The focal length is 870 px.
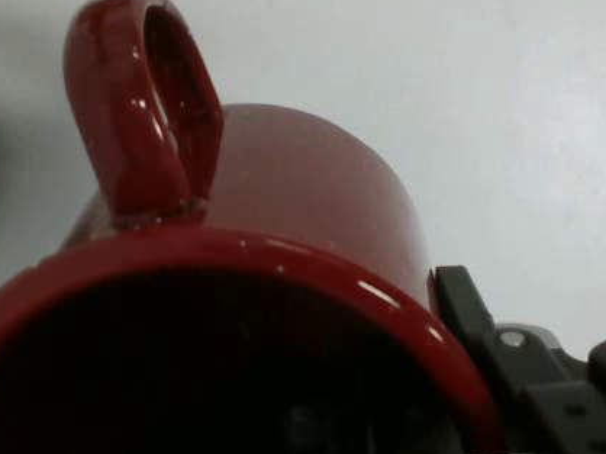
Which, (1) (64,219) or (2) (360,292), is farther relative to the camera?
(1) (64,219)

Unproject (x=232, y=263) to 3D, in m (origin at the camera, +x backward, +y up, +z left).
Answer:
(-0.125, -0.005, 0.010)

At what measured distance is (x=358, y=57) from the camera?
11.65 inches

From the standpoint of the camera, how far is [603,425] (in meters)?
0.115

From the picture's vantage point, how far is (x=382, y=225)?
0.510ft

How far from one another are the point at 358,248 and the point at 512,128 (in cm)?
18.2

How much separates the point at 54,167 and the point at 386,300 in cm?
19.6

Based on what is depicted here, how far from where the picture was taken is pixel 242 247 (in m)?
0.125

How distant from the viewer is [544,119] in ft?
0.991

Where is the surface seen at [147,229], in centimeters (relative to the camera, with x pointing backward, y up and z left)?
(-12.6, 0.0, 2.2)

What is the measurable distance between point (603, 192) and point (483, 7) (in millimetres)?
76

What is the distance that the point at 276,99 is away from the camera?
0.974 feet

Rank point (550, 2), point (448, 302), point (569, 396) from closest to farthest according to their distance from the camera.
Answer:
point (569, 396) → point (448, 302) → point (550, 2)

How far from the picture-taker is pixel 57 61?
0.952 feet

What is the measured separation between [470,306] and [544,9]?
16.5cm

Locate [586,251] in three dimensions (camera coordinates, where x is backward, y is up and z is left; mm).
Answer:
(-310, -9, -99)

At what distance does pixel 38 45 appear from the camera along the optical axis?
0.949ft

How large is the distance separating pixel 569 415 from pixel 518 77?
19.9 cm

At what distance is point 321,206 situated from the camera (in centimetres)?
14.5

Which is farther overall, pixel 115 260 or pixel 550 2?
pixel 550 2

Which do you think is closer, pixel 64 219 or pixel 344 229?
pixel 344 229

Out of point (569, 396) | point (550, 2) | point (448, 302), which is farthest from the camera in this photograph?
point (550, 2)
